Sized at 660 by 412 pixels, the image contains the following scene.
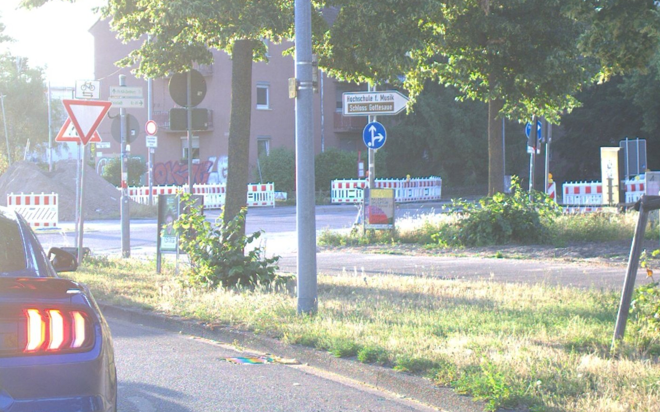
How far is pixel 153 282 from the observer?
21103mm

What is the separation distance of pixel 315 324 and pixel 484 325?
1521mm

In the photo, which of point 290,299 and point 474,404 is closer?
point 474,404

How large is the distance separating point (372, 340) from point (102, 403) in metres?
6.49

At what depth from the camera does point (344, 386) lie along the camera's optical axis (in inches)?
454

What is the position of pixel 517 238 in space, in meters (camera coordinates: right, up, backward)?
(3.62, -0.62, -31.09)

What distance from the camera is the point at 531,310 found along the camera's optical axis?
51.7ft

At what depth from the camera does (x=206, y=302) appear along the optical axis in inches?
691

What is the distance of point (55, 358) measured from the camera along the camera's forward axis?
22.6ft

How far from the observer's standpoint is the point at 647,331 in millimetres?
12310

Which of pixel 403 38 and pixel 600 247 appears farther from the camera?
pixel 600 247

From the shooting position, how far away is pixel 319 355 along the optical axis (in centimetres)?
1300

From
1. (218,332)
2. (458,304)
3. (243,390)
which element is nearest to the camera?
(243,390)

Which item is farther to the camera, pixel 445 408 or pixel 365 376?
pixel 365 376

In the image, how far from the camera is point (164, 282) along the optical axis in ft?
70.0

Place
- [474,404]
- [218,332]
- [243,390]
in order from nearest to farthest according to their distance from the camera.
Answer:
[474,404]
[243,390]
[218,332]

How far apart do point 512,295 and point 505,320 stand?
3.18m

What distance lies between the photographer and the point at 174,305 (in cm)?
1725

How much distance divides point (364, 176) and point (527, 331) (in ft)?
188

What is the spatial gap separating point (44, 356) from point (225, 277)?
45.4ft

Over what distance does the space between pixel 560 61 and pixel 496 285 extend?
435 inches

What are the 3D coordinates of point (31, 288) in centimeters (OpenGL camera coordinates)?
(-126, -35, -675)

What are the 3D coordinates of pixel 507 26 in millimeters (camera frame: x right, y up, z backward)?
(3365, 3402, -30570)
